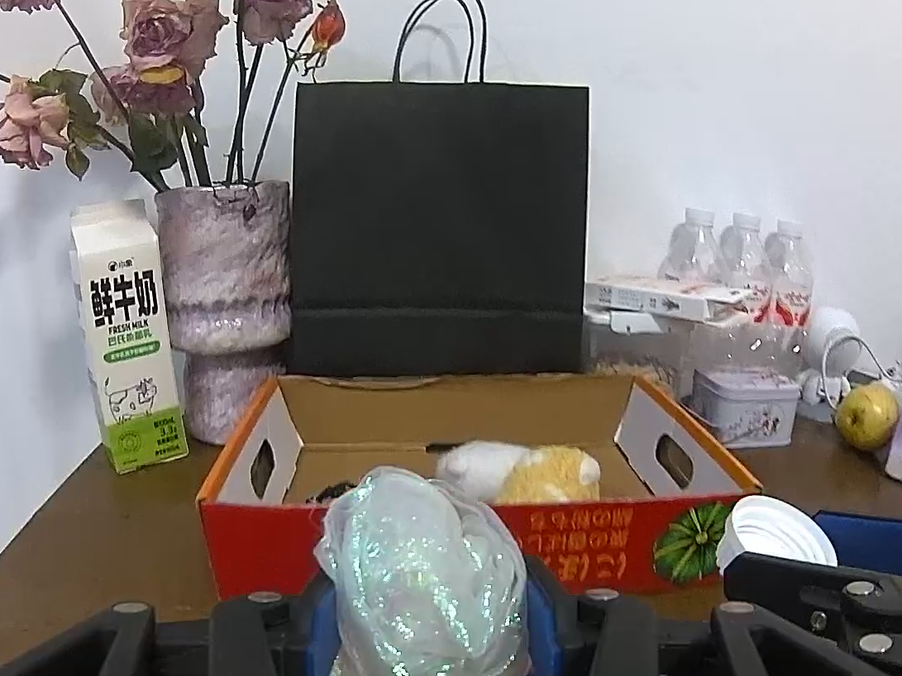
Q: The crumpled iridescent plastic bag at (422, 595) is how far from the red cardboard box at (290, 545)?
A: about 220 mm
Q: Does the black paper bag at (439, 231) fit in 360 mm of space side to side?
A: yep
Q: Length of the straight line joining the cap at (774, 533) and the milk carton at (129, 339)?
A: about 486 mm
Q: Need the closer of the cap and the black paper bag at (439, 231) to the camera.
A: the cap
